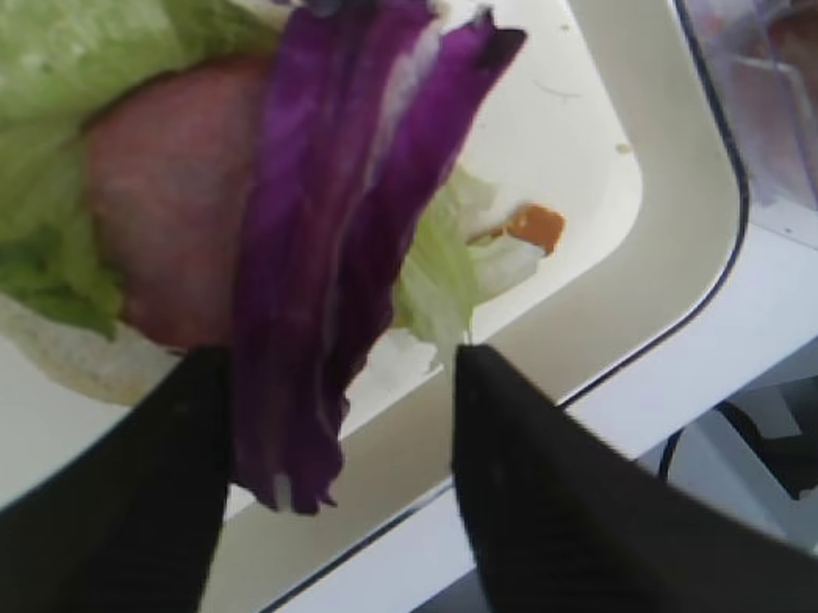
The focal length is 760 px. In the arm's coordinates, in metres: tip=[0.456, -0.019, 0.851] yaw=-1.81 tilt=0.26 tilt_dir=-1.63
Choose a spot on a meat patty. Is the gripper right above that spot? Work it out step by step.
Meat patty: at (172, 150)
Spot straight below the gripper: (325, 363)
Gap right in the image ≈ -0.023 m
Gap up in the image ≈ 0.035 m
Image right, in the arm's axes = (cos(yaw), sin(yaw)) = (cos(-1.81), sin(-1.81)) = (-0.237, -0.972)
Image up, in the arm's axes = (-sin(yaw), cos(yaw)) = (0.972, -0.237)
Move = gap right · image right + gap up · image up = -0.023 · (-0.237, -0.972) + 0.035 · (0.972, -0.237) = (0.039, 0.014) m
Goal = tip + move = (0.456, -0.019) + (0.039, 0.014) = (0.495, -0.005) m
Length of the move = √(0.039² + 0.014²) = 0.041 m
Lined up (within 0.02 m)? 0.041 ≥ 0.02, so no
